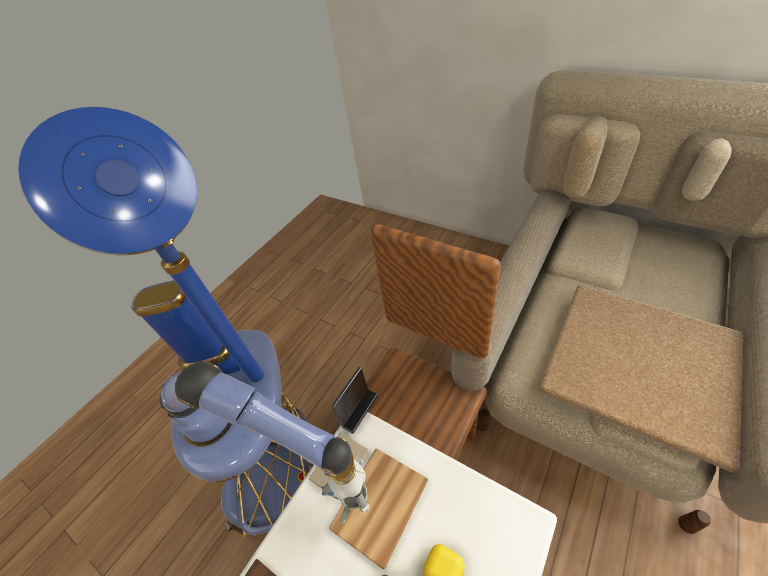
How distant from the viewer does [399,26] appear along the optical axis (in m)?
2.198

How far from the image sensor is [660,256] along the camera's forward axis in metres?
1.937

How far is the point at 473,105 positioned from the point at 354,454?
6.670 ft

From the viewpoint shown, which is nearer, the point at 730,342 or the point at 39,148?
the point at 39,148

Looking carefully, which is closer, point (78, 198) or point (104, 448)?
point (78, 198)

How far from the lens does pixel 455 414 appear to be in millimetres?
1550

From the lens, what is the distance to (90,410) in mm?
2334

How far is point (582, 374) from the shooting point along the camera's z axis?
4.799 feet

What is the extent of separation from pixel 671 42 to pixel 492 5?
81.5cm

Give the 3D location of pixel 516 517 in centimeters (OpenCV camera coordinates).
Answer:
(37.0, 64.0, 107.0)

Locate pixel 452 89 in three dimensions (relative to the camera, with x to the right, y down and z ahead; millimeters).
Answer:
(408, -1182, 2285)

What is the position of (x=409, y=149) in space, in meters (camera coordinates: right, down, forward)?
(0.183, -0.991, 2.746)

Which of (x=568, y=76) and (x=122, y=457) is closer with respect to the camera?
(x=568, y=76)

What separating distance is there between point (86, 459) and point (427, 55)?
2.984 metres

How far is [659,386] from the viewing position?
139.6 centimetres

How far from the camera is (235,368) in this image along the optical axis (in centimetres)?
135.3

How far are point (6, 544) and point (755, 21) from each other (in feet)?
13.176

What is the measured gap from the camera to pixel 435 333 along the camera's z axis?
4.807 feet

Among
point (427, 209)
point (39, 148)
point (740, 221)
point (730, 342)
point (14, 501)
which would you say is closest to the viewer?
point (39, 148)

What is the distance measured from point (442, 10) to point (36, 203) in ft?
6.887

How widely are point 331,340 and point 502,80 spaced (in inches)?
71.44

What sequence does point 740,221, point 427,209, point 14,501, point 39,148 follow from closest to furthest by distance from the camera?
point 39,148, point 740,221, point 14,501, point 427,209

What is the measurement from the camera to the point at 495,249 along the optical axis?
2.856 meters
